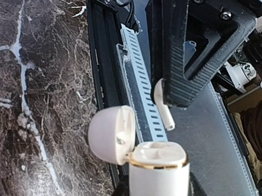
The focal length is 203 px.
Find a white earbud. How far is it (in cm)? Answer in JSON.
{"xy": [162, 106], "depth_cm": 11.7}
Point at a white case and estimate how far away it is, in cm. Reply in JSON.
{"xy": [158, 183], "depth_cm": 5.9}
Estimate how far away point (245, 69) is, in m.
0.934
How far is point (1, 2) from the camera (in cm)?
19.6
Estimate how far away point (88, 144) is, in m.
0.206
